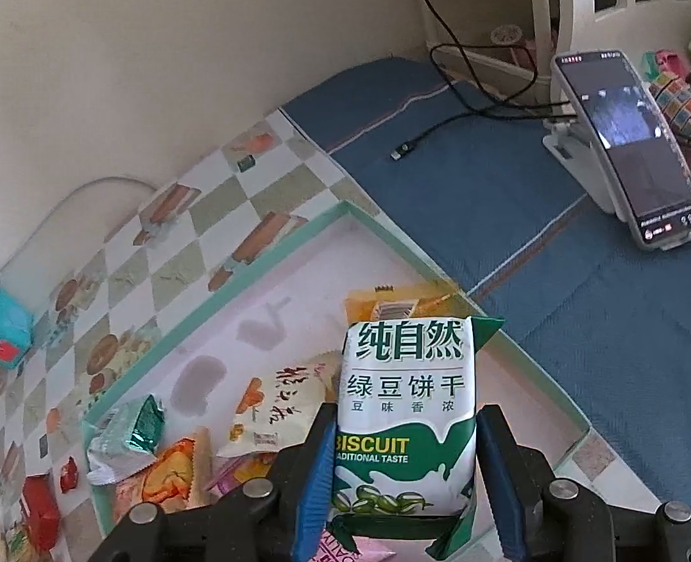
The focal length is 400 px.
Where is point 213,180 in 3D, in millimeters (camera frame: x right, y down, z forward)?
(-157, -118, 439)

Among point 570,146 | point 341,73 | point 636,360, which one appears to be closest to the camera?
point 636,360

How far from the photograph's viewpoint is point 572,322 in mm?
214

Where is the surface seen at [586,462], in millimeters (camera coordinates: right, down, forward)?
(127, 97, 167)

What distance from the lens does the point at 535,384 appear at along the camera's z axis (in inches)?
7.35

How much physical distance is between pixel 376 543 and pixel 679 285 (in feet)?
0.831

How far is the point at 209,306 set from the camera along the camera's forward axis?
0.290 metres

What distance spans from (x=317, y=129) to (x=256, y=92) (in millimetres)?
130

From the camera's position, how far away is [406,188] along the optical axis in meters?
0.327

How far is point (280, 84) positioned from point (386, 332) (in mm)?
476

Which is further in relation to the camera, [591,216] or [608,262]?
[591,216]

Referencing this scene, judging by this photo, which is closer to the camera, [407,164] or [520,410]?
[520,410]

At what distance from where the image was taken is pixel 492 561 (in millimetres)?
155

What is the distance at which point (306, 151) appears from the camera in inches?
16.05

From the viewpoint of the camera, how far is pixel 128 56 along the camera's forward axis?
366 millimetres

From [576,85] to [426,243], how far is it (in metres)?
0.170

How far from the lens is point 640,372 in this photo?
0.180 meters

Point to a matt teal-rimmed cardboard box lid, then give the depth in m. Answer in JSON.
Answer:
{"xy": [243, 306], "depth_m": 0.304}
